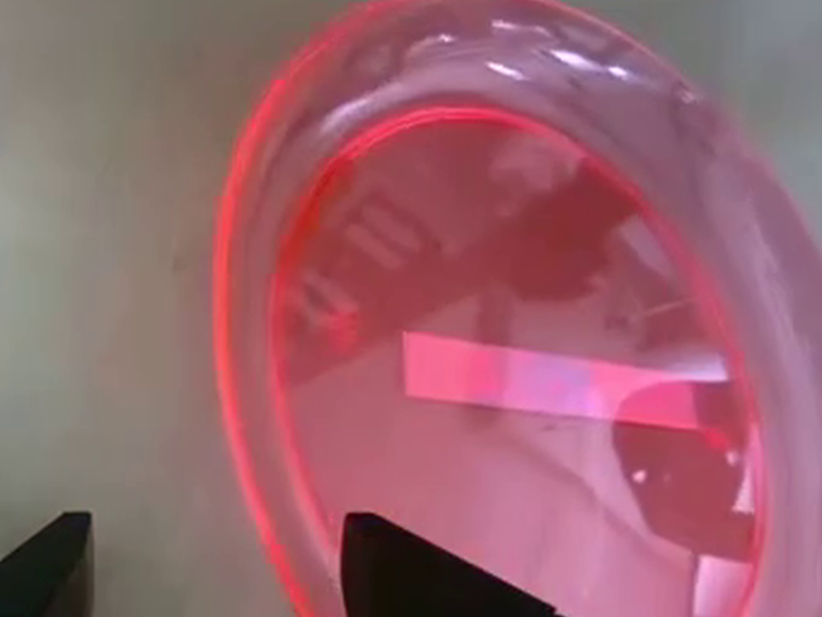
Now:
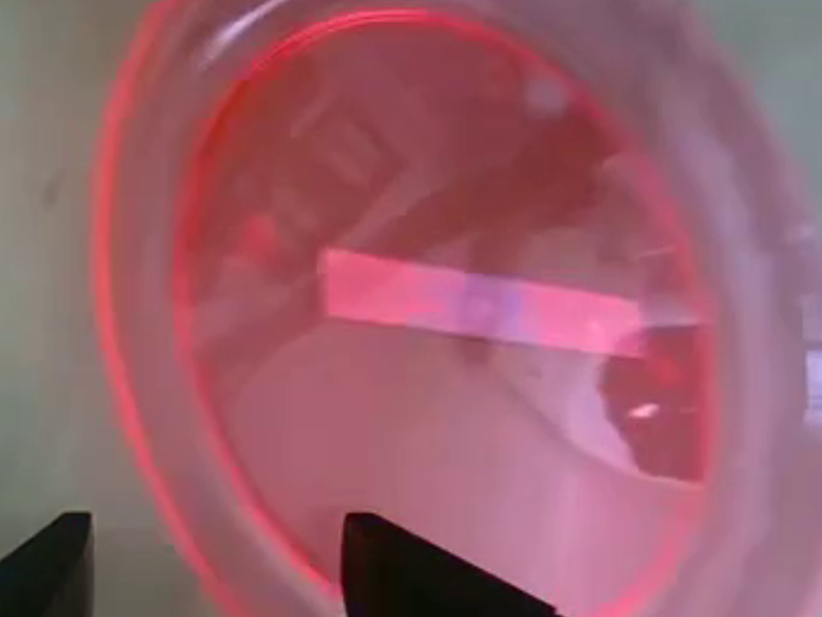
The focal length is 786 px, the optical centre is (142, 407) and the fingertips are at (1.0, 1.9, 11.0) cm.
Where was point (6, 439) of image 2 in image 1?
[116, 486]
